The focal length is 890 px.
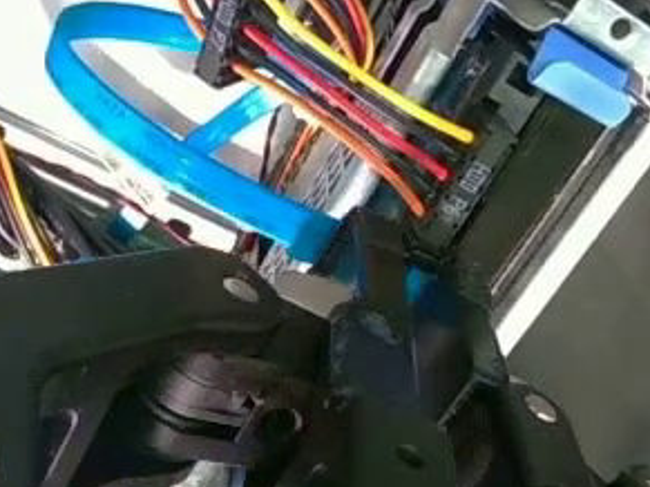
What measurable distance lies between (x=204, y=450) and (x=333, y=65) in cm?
7.4

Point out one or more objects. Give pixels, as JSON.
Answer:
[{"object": "blue data cable", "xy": [137, 130]}]

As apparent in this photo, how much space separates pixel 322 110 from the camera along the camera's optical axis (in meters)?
0.16

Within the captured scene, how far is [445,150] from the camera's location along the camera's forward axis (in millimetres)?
152

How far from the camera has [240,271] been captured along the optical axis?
0.379ft

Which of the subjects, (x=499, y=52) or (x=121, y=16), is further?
(x=121, y=16)

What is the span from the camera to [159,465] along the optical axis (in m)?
0.10

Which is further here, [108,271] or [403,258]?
[403,258]

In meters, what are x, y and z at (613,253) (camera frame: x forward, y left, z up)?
(0.267, -0.087, -0.003)

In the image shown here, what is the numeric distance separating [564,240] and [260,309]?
0.07 metres

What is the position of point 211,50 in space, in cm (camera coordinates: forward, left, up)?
(15.6, 1.9, 3.3)

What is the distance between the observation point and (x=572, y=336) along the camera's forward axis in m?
0.27

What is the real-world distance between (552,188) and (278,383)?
0.07 metres

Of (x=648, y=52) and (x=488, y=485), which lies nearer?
(x=488, y=485)

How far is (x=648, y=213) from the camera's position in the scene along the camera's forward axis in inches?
10.14

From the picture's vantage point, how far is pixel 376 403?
94 mm

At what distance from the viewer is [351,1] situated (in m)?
0.20

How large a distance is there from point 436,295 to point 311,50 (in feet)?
0.15
